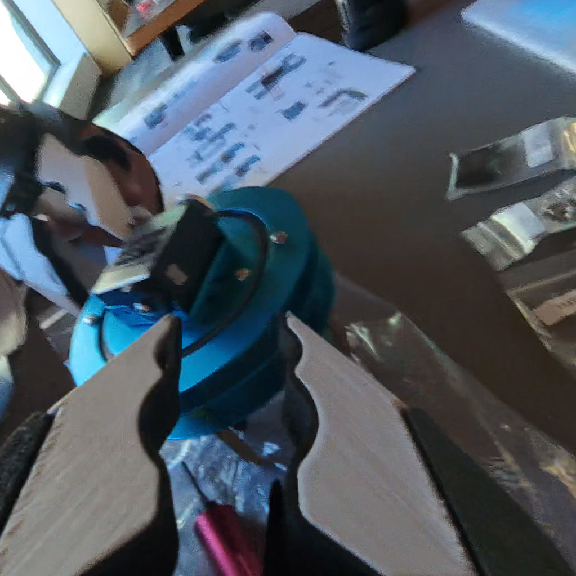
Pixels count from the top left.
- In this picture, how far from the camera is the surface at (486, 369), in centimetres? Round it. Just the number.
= 19
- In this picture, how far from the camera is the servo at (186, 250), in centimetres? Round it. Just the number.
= 17
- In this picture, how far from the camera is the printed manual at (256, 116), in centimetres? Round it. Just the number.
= 46
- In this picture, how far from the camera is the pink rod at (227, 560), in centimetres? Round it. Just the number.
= 16
